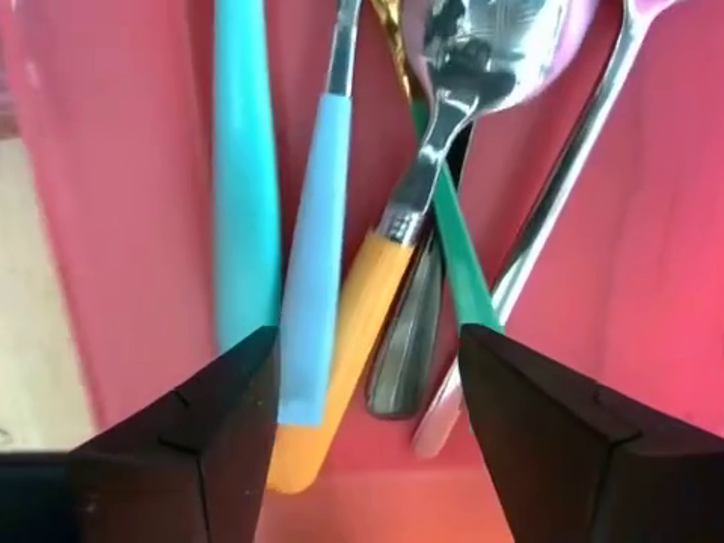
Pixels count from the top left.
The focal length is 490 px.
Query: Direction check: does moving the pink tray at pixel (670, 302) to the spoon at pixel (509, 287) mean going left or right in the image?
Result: left
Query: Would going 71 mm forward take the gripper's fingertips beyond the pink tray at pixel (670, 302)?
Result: yes
